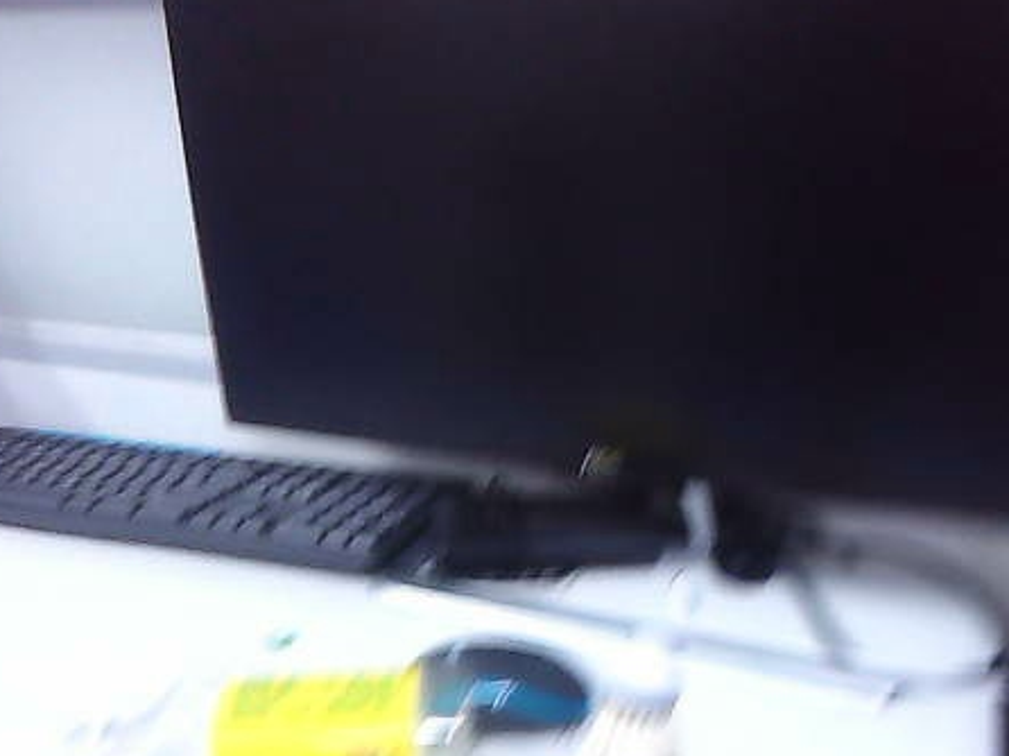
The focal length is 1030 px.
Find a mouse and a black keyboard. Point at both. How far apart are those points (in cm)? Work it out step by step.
Mouse: at (516, 686), depth ≈ 49.3 cm
Black keyboard: at (311, 517), depth ≈ 68.3 cm
Offset across the image ≈ 16.6 cm
Depth offset = 68.3 - 49.3 = 19.0 cm
Total distance = √(offset across the image² + depth offset²) = √(16.6² + 19.0²) = 25.2 cm
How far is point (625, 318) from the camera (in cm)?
55.0
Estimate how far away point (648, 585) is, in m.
0.644
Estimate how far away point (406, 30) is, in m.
0.537
